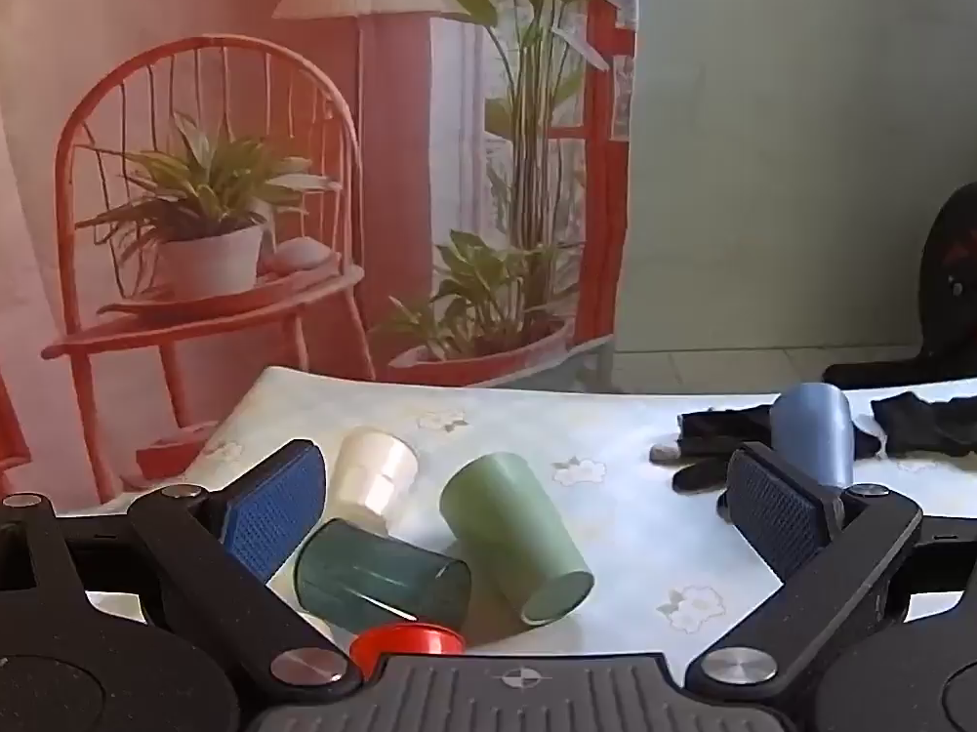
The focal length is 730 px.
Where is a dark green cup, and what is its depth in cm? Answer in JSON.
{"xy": [354, 577], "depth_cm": 39.6}
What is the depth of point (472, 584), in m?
0.417
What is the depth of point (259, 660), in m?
0.061
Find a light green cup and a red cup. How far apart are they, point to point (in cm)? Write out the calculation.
Light green cup: at (496, 507), depth ≈ 44.1 cm
Red cup: at (392, 634), depth ≈ 34.4 cm
Difference in the image plane ≈ 6.6 cm
Depth difference = 44.1 − 34.4 = 9.7 cm
Total distance = √(difference in the image plane² + depth difference²) = √(6.6² + 9.7²) = 11.7 cm
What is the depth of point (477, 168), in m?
1.058
